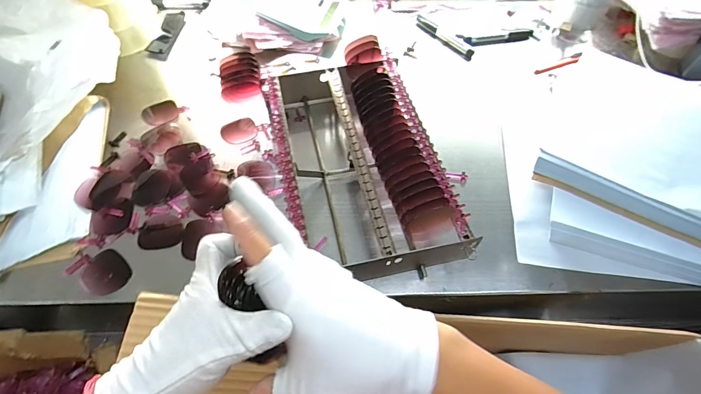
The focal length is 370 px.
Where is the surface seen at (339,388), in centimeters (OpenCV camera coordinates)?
(-0.7, 11.6, 22.4)

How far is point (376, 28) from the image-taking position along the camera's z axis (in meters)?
0.69

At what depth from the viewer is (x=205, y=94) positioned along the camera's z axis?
600 millimetres

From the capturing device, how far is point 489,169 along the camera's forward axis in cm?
52.0

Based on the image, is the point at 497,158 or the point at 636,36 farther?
the point at 636,36

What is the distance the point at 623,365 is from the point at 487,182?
10.28 inches

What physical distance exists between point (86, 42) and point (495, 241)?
61.4cm

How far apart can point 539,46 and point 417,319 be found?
63.8 centimetres

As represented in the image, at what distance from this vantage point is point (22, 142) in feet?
1.44

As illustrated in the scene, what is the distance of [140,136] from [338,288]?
457 mm

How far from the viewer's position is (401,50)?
2.178ft

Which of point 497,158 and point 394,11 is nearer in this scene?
point 497,158

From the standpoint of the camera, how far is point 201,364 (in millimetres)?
213

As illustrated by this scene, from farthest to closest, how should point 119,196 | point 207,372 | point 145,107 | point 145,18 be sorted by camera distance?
1. point 145,18
2. point 145,107
3. point 119,196
4. point 207,372

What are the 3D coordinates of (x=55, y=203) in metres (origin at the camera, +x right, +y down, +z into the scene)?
(-0.375, 0.008, 0.472)

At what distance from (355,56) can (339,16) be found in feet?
0.69

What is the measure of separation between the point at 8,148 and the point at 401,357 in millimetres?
507

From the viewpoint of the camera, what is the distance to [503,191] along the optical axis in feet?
1.65

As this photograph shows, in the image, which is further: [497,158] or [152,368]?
[497,158]

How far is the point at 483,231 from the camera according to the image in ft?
1.56

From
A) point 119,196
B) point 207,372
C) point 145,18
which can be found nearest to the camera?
point 207,372

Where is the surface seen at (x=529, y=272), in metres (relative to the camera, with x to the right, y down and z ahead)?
(0.213, 0.090, 0.442)

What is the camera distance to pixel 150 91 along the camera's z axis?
0.61 m
